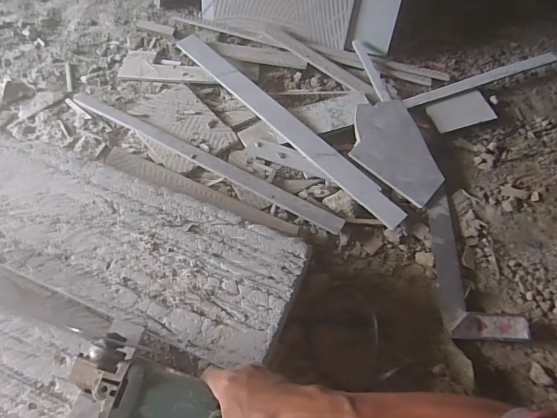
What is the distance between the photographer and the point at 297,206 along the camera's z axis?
0.686 m

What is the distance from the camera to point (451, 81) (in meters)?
0.858

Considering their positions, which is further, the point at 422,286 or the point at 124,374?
the point at 422,286

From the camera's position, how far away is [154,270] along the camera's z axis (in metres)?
0.549

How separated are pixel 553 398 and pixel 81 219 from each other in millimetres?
747

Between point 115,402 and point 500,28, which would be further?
point 500,28

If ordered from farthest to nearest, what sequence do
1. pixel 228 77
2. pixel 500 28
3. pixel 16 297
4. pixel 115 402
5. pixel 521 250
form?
1. pixel 500 28
2. pixel 228 77
3. pixel 521 250
4. pixel 16 297
5. pixel 115 402

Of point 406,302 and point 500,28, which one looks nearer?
point 406,302

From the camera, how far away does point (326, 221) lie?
2.207 ft

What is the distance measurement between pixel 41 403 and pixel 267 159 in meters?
0.505

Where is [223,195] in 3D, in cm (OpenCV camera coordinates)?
(-9.8, -2.4, 69.9)

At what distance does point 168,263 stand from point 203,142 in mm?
291

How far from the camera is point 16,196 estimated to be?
593 millimetres

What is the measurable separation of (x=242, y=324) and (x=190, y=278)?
9.6cm

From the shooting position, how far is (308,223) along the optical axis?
69.3 cm

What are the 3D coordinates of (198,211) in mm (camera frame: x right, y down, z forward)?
(-121, 3, 590)

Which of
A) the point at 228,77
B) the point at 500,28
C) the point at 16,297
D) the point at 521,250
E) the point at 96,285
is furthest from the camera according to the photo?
the point at 500,28

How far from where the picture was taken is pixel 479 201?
726 mm

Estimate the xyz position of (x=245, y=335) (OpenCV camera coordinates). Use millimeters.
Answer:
(-43, 165, 511)

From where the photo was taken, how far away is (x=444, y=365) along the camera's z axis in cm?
59.6

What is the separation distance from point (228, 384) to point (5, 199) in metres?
0.450

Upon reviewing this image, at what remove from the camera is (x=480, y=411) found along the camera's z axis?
0.323 metres

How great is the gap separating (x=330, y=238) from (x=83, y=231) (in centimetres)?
38.9
